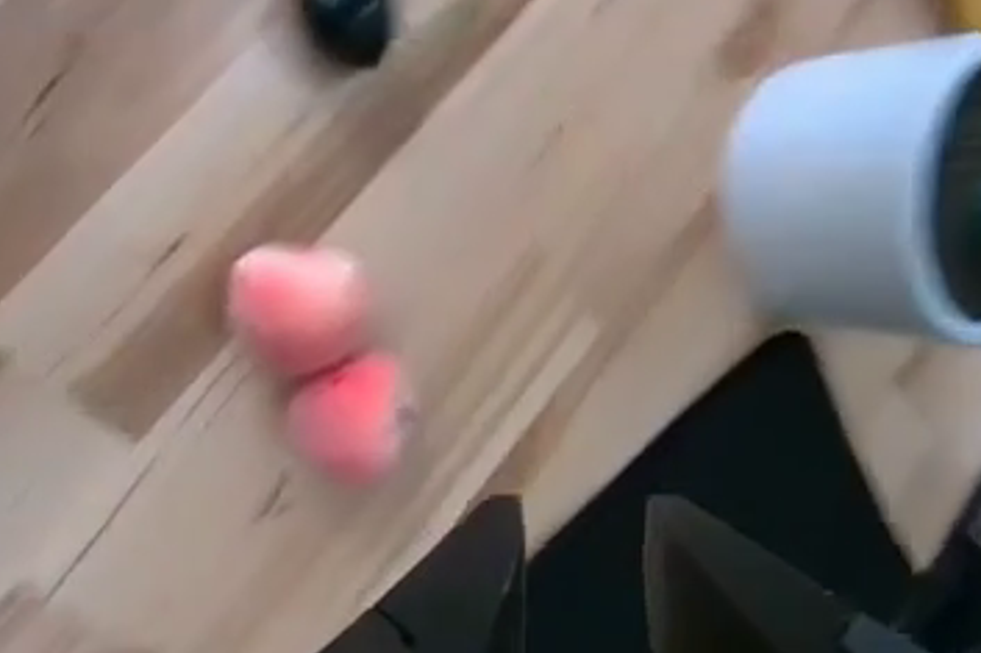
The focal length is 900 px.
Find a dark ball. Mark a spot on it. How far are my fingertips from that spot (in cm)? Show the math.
Where the fingertips would meet: at (600, 542), depth ≈ 11.0 cm
Dark ball: at (348, 6), depth ≈ 20.8 cm
Ahead = object depth − fingertip depth = 20.8 − 11.0 = 9.8 cm
Right of the fingertips ≈ -4.9 cm
Down from the fingertips ≈ -10.7 cm
Total distance = √(ahead² + right² + down²) = √(9.8² + (-4.9)² + (-10.7)²) = 15.3 cm
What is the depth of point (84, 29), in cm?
19.4
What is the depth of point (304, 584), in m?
0.246
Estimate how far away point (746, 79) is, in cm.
30.4
